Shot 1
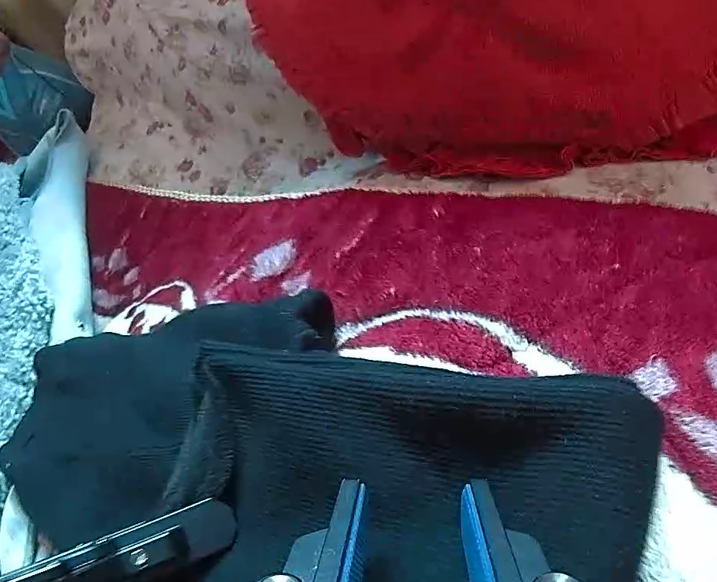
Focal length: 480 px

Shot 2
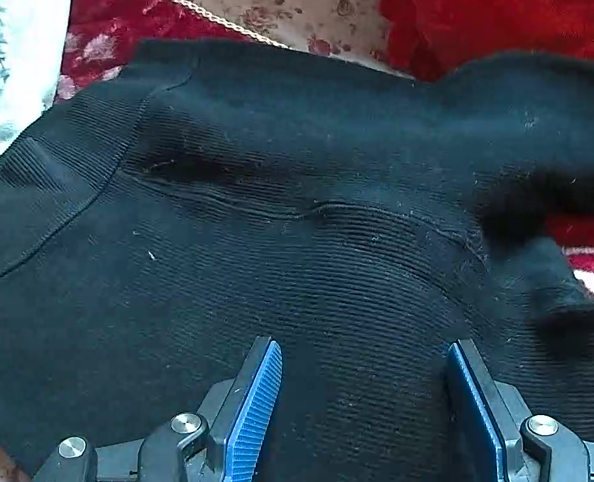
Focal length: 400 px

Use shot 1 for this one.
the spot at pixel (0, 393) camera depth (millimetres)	338
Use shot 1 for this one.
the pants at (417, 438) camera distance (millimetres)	130
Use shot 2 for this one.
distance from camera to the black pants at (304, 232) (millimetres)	150
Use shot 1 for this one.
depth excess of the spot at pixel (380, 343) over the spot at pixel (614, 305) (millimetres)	40
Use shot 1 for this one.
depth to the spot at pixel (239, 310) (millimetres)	219
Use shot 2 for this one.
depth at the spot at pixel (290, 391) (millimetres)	117
